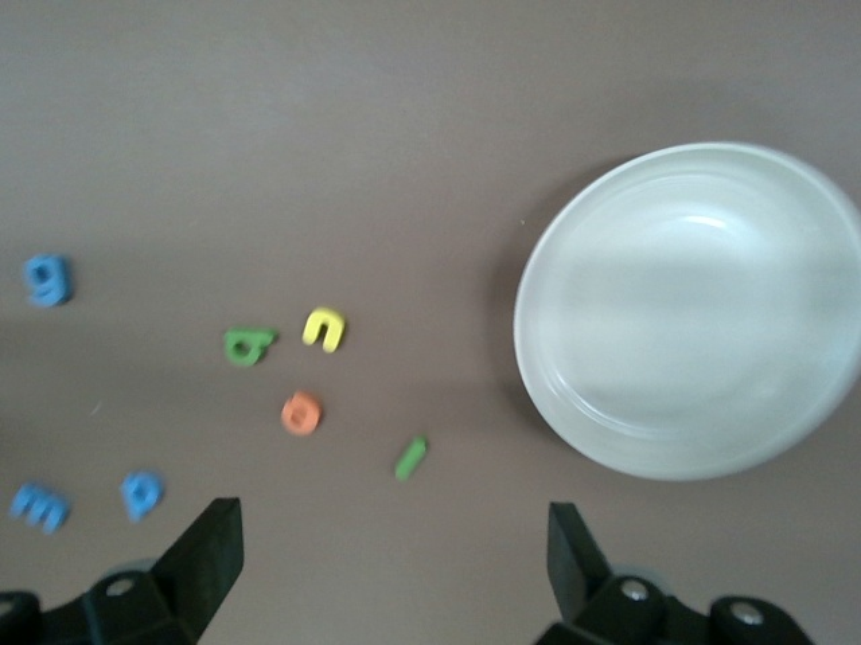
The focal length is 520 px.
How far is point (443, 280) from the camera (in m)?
0.327
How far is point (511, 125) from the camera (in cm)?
29.9
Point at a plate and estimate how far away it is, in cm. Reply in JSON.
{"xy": [689, 305], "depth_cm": 31.4}
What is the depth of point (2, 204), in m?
0.339
